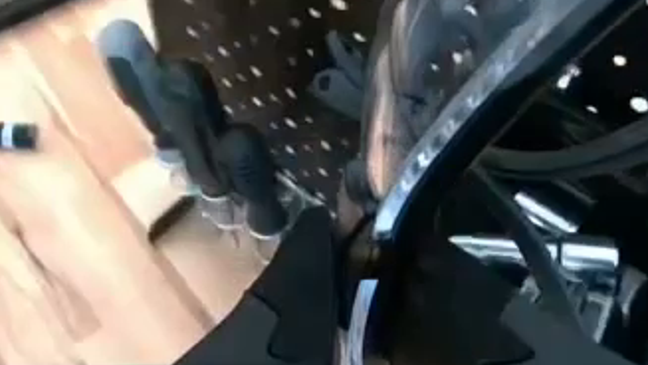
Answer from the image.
Q1. Is the surface at (423, 316) nearer to the point the photo was taken from than the surface at (250, 256)? Answer yes or no.
A1. Yes.

Q2. What's farther from the viewpoint: the surface at (173, 84) or the surface at (290, 350)? Answer in a sentence.
A2. That's the surface at (173, 84).

Q3. Which is at a greater distance from the camera, the surface at (127, 163) or the surface at (250, 149)? Answer in a sentence.
A3. The surface at (127, 163) is further away.

Q4. how far between the surface at (78, 52) and the surface at (423, 316)
Give it in cm. Tell me briefly.
A4. Somewhere around 62.2 centimetres.

Q5. How far is the surface at (78, 52) from me, looking through this camera, in cm? Tell me briefly.
A5. Looks like 62.8 centimetres.

Q6. So how far is the surface at (127, 163) from the surface at (173, 84), in cm? Tell me briefly.
A6. Somewhere around 23.8 centimetres.

